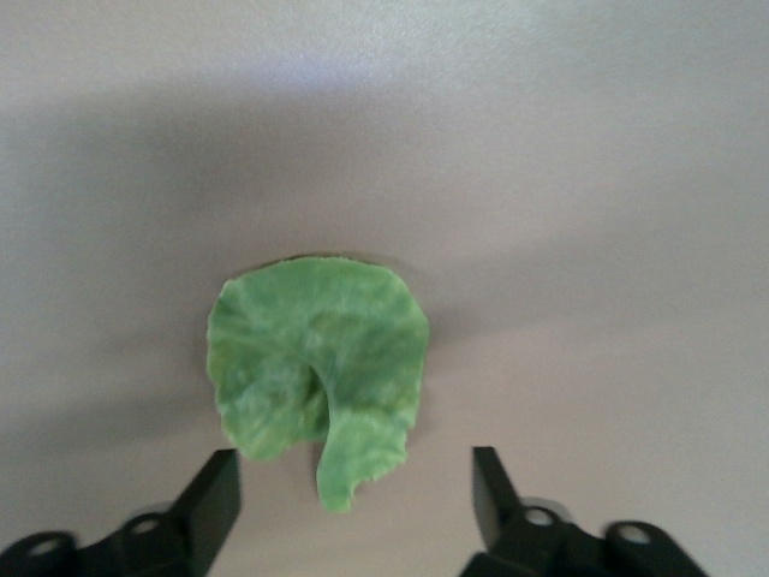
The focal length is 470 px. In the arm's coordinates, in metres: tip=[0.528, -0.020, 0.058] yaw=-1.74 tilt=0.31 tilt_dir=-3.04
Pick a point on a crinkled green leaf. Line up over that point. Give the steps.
Crinkled green leaf: at (319, 339)
Going straight down, the gripper lands at: (351, 358)
Offset right in the image ≈ -0.015 m
Offset up in the image ≈ 0.012 m
Image right, in the arm's axes = (cos(yaw), sin(yaw)) = (cos(-1.74), sin(-1.74)) = (-0.168, -0.986)
Image up, in the arm's axes = (-sin(yaw), cos(yaw)) = (0.986, -0.168)
Move = offset right × image right + offset up × image up = -0.015 × (-0.168, -0.986) + 0.012 × (0.986, -0.168) = (0.014, 0.013) m
Target = tip + move = (0.528, -0.020) + (0.014, 0.013) = (0.542, -0.007) m
Length of the move = √(0.014² + 0.013²) = 0.019 m
Lined up before moving (within 0.02 m)? 0.019 < 0.02, so yes
